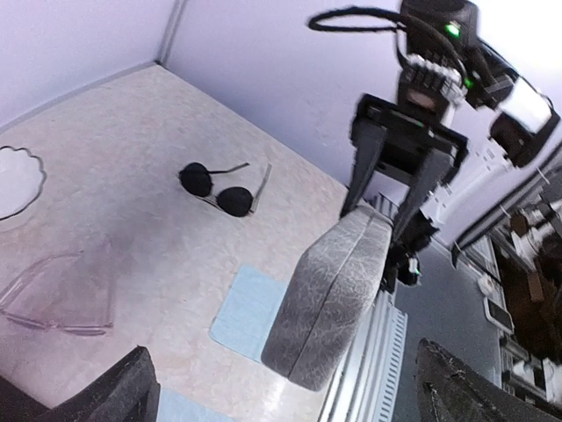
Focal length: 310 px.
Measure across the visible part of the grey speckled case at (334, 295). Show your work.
Physical size ≈ 3.3 cm
Edge pixels: (293, 275), (365, 311)
Size in the image = √((365 − 293)² + (311 − 275)²) = 80 px
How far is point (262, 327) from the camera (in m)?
0.426
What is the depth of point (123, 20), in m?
0.555
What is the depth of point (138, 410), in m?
0.080
